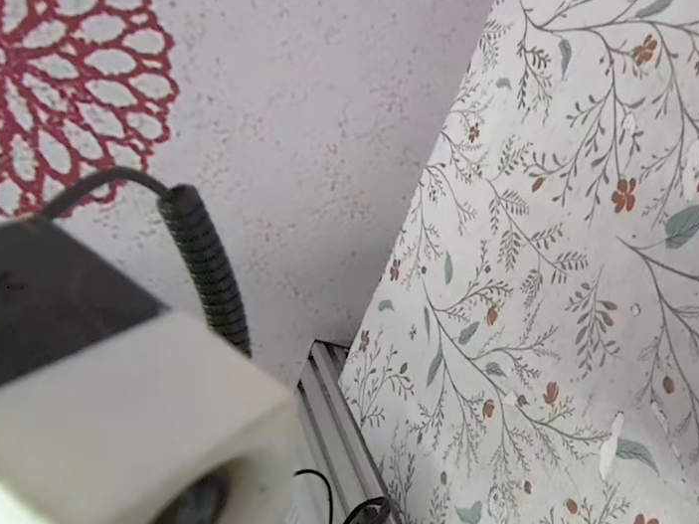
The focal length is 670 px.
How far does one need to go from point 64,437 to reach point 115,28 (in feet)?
1.703

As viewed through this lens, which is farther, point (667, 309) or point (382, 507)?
point (382, 507)

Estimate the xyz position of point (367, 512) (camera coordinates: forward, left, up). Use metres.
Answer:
(0.473, -0.013, -0.168)

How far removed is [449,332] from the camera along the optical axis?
0.453m

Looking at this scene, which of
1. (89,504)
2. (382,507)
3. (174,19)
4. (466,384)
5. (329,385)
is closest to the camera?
(89,504)

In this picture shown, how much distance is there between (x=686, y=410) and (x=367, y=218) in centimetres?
42.0

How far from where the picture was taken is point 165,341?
9.1cm

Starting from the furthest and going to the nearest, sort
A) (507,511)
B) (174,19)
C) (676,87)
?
(174,19) → (507,511) → (676,87)

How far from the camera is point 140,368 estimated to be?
3.40 inches

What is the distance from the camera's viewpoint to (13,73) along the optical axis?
0.553 m

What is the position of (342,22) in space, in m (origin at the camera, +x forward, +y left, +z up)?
(0.584, -0.003, 0.174)

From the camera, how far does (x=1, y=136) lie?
1.854ft

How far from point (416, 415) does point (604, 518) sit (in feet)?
0.649

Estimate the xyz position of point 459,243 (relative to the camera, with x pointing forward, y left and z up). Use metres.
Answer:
(0.471, -0.079, 0.012)

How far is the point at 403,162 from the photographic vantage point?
24.99 inches

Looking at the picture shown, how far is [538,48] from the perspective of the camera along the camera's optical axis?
44.7 cm

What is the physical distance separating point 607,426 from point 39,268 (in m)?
0.262

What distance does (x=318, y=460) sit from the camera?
590mm

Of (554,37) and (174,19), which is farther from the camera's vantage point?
(174,19)

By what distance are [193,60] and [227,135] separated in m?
0.054

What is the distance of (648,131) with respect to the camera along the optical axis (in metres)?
0.326

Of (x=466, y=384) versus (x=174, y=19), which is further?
(x=174, y=19)
